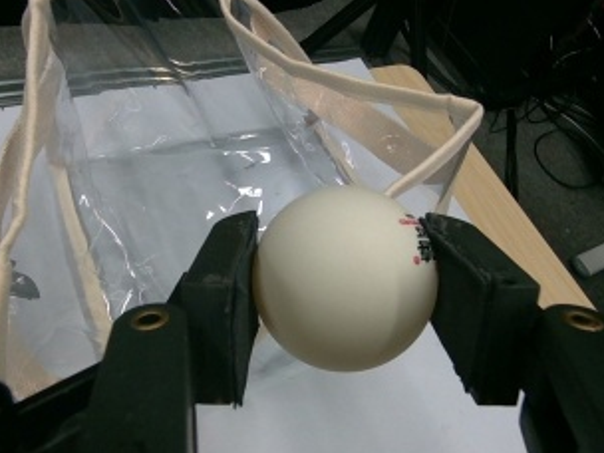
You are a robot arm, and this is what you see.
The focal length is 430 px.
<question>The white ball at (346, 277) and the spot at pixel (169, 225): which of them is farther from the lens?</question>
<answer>That would be the spot at pixel (169, 225).</answer>
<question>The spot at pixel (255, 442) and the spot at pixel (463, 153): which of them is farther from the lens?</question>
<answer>That would be the spot at pixel (255, 442).</answer>
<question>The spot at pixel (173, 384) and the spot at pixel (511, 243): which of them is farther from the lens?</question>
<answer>That would be the spot at pixel (511, 243).</answer>
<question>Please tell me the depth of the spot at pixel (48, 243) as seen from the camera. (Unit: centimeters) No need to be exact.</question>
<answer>The depth is 32 cm.</answer>
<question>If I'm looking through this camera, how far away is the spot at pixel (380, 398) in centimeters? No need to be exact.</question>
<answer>Somewhere near 32 cm.</answer>
